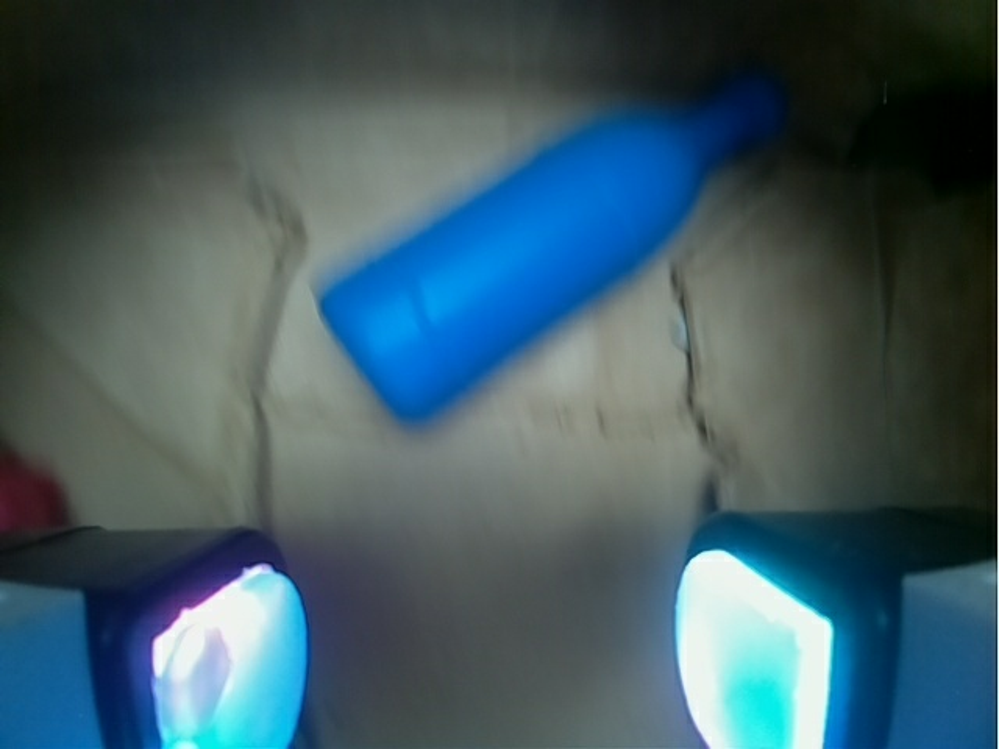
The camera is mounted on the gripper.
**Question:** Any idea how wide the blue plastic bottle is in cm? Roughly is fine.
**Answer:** The blue plastic bottle is approximately 3 cm in width.

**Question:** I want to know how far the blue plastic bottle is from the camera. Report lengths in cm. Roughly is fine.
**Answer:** The estimated depth of the blue plastic bottle from the camera is 9 cm.

